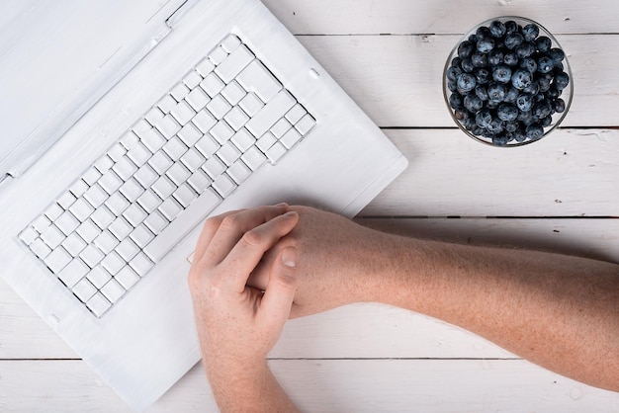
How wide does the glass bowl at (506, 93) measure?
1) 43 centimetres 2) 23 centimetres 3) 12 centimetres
3)
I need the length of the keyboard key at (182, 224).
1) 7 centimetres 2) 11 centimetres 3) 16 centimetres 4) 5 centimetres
2)
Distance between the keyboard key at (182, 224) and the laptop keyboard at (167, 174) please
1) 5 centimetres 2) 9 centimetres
1)
